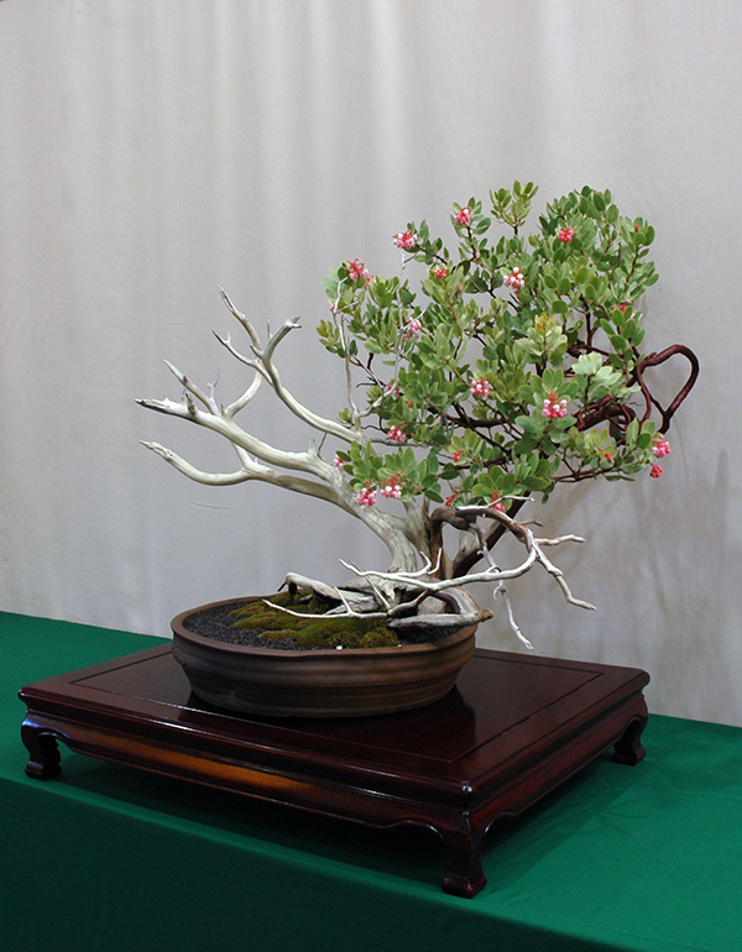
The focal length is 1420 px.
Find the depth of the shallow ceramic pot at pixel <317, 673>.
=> 169.6 cm.
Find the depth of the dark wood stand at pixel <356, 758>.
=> 160.7 cm.
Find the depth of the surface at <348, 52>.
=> 237.6 cm.
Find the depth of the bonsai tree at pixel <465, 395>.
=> 181.1 cm.
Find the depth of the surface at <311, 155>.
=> 243.1 cm.
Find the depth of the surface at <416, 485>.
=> 172.0 cm.
